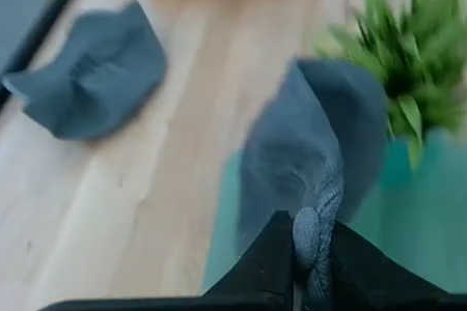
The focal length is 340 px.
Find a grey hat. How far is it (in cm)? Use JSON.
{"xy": [84, 93], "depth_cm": 42.4}
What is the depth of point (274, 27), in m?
0.424
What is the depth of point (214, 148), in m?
0.363
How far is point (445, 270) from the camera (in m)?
0.251
